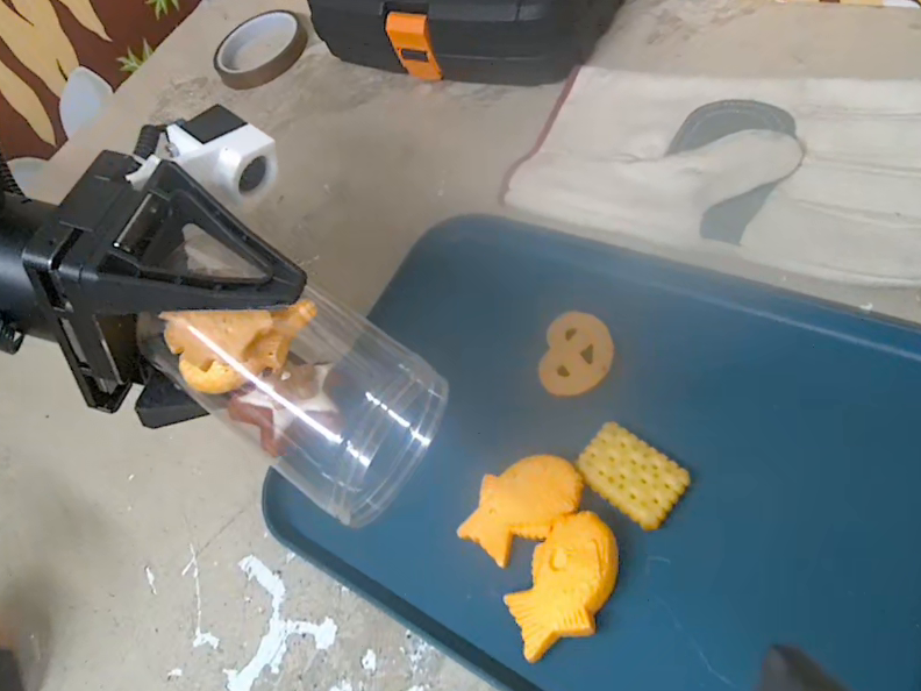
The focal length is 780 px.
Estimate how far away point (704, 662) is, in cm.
31.9
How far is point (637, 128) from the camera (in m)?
0.507
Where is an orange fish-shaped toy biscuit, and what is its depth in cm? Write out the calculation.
Position in the image: (530, 496)
Opposite edges: (475, 542), (566, 461)
Apparent size = √((566 − 475)² + (542 − 461)²) = 122 px
Actual size ≈ 5.7 cm
Distance from the camera = focal length × actual size ÷ apparent size = 780 × 5.7 ÷ 122 = 36.4 cm
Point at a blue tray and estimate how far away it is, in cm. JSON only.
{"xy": [825, 413], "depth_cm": 36.1}
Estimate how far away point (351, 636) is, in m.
0.380
